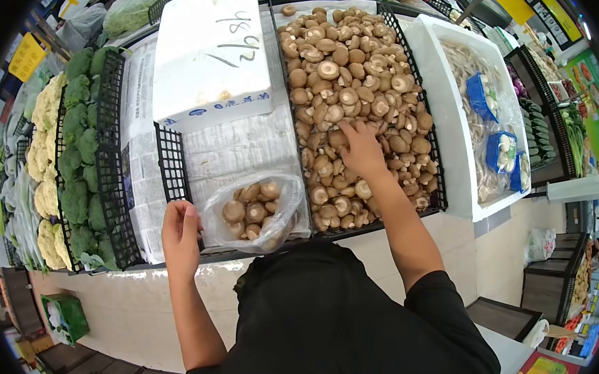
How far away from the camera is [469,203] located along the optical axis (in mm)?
421

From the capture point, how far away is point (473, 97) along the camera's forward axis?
401mm

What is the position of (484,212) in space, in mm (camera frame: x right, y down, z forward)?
(507, 62, 422)

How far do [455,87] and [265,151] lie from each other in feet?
1.771

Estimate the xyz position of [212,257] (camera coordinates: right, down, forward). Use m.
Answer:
(-0.223, 0.179, 0.497)

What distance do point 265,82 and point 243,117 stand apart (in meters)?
0.170

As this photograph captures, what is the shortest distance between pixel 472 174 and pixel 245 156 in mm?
596

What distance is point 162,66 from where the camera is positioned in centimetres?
35.9

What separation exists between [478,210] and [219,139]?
724 millimetres

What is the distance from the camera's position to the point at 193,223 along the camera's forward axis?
28.2 centimetres

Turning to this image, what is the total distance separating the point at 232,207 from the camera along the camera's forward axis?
426 millimetres

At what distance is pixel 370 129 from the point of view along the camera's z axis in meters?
0.455

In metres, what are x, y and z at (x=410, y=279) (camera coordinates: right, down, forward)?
(0.193, 0.161, 0.314)

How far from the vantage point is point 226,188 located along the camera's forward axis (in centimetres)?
34.1

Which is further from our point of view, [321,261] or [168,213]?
[321,261]

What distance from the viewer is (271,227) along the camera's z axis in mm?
380

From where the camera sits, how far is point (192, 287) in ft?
0.927

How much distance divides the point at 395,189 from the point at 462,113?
0.297 metres

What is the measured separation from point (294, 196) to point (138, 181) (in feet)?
1.471
